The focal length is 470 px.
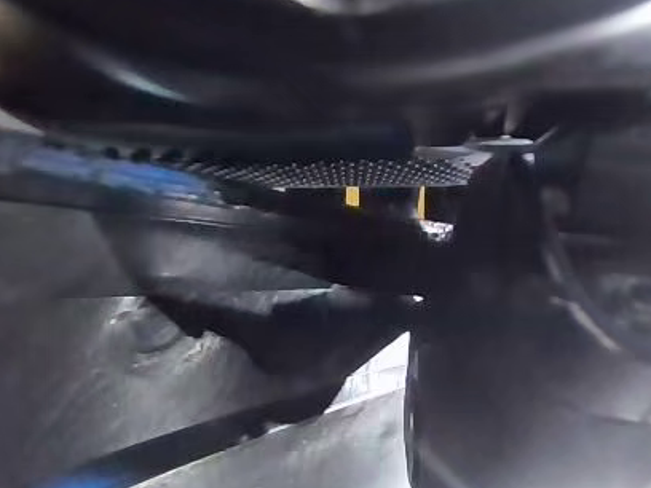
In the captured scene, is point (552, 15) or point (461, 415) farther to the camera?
point (461, 415)

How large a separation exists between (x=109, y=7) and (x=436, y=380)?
0.06 meters

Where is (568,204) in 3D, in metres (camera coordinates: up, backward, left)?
(0.004, -0.052, -0.027)

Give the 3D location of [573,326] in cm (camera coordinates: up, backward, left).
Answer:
(-0.9, -5.0, -2.7)

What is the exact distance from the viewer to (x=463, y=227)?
64mm

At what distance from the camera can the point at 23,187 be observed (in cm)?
6.3

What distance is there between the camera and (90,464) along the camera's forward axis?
77mm

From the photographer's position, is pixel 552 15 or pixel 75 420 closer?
pixel 552 15

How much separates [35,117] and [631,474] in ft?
0.29

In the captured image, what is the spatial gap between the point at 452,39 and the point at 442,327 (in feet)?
0.12

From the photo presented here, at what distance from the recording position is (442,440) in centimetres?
7.1

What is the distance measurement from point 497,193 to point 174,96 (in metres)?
0.04

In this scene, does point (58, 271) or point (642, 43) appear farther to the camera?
point (58, 271)

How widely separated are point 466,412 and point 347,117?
0.143ft

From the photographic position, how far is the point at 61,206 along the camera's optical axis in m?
0.07

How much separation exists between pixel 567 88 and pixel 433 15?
0.02 m

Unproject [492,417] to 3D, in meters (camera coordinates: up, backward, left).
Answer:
(-0.024, -0.063, -0.023)

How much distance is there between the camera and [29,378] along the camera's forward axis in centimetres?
6.8

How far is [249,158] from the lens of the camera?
70 millimetres

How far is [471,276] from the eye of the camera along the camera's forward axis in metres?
0.06

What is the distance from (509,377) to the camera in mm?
59
